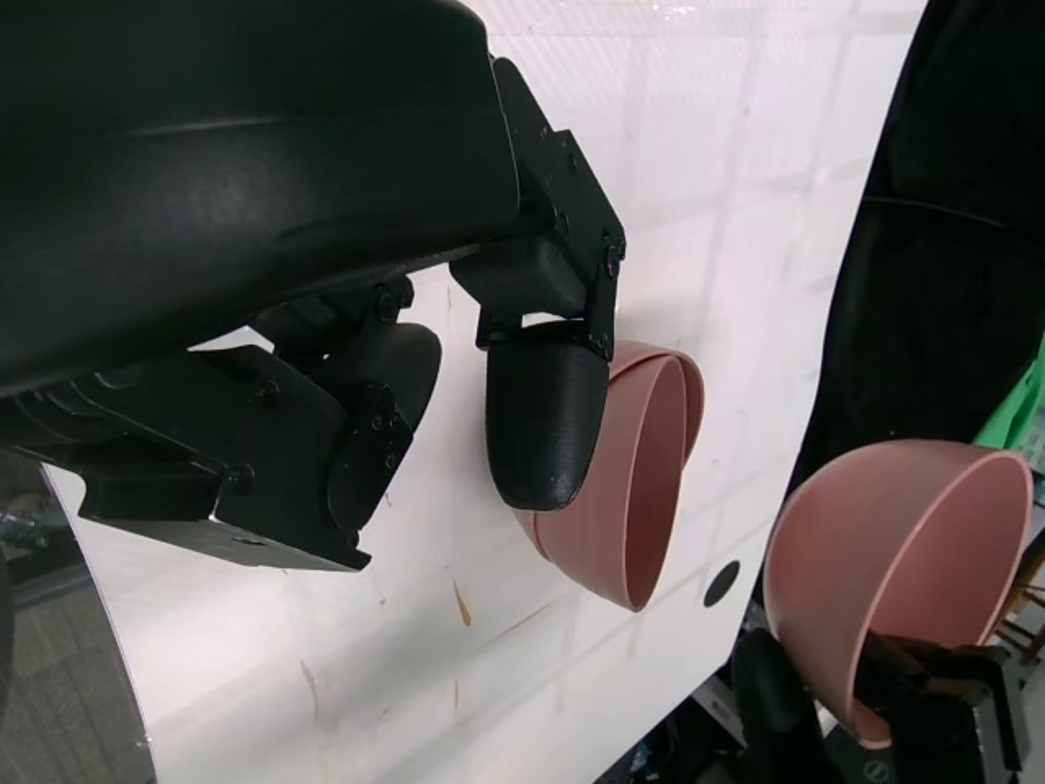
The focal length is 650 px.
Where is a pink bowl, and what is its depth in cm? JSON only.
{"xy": [608, 539], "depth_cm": 27.8}
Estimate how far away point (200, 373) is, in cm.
8.1
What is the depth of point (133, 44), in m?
0.054
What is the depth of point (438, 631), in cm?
38.5
